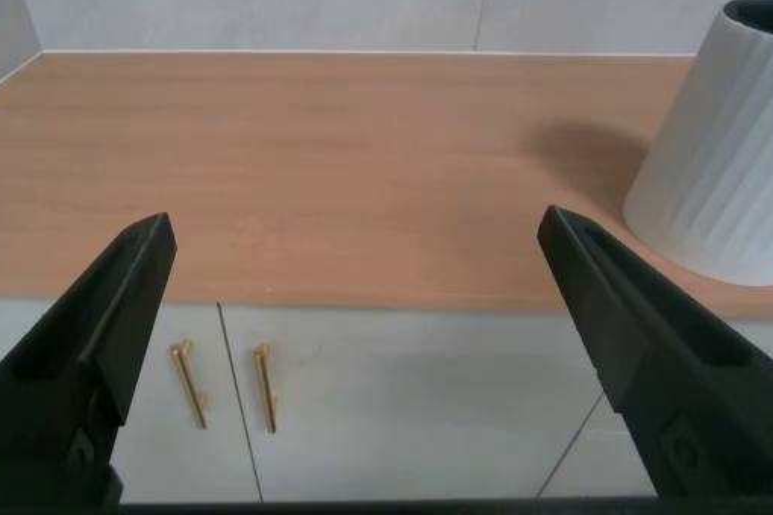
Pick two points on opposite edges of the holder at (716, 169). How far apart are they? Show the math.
Real span ≈ 22.7 cm
Edge pixels: (716, 17), (716, 279)
Span in pixels = 279 - 17 = 262 px
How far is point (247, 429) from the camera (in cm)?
65.0
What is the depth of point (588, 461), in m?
0.681
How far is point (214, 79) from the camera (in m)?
0.826
